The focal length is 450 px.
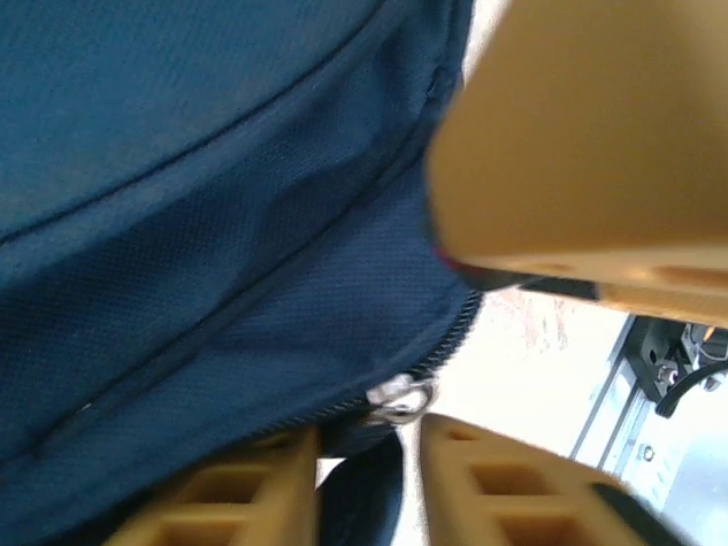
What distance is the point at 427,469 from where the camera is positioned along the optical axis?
0.225 ft

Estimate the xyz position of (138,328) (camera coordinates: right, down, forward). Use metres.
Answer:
(-0.030, 0.007, 0.060)

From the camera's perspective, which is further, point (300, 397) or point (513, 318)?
point (513, 318)

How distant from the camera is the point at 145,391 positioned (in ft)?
0.199

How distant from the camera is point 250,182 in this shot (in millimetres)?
67

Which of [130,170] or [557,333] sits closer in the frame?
[130,170]

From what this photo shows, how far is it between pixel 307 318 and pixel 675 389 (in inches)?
11.98

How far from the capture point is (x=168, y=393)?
0.202 ft

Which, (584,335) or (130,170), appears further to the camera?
(584,335)

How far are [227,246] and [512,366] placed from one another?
0.176 m

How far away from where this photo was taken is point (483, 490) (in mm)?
73

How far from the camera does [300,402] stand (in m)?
0.070

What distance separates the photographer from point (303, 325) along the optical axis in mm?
72

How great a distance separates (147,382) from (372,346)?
33 millimetres

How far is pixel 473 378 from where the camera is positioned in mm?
196

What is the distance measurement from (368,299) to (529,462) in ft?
0.116

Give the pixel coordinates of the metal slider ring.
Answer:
(405, 400)

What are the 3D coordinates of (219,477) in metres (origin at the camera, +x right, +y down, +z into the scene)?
(-0.022, 0.031, 0.068)
